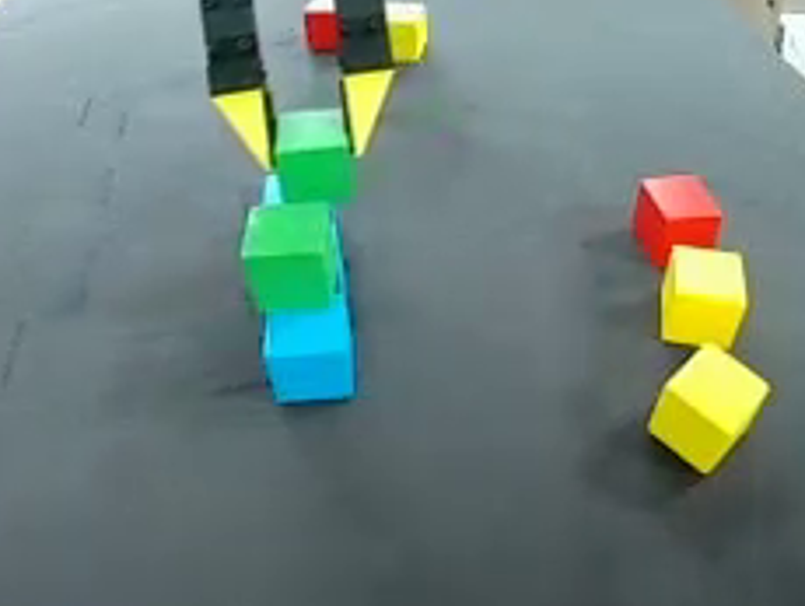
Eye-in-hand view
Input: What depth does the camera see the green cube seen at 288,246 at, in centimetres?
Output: 25.8 centimetres
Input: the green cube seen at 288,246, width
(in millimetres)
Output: 34 millimetres
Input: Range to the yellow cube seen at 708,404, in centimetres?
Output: 24.6 centimetres
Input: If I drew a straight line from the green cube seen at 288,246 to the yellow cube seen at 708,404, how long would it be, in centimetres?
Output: 16.0 centimetres
